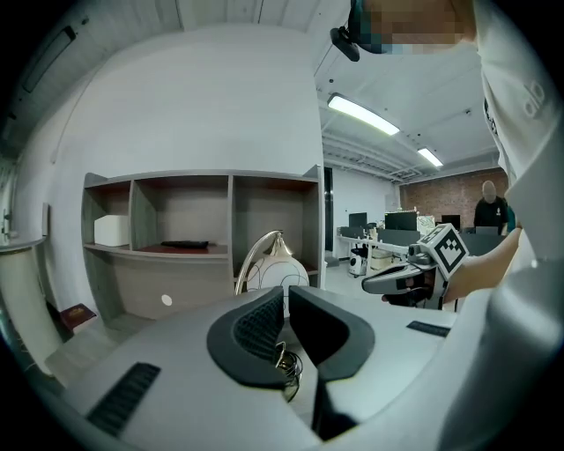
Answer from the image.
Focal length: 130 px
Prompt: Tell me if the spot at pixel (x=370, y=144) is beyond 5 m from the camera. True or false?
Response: False.

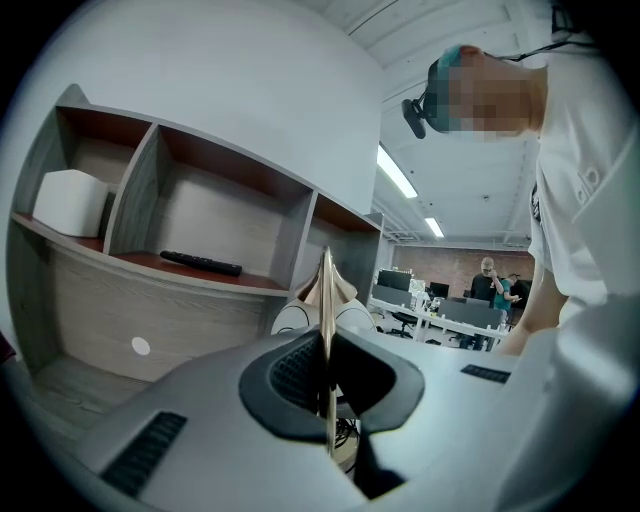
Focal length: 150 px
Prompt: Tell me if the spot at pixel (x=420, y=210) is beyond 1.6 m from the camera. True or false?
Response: True.

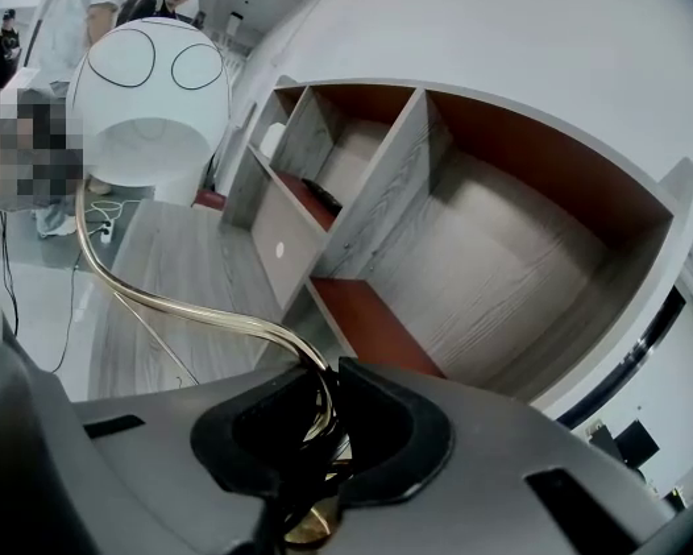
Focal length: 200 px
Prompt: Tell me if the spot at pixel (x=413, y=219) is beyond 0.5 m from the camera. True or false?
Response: False.

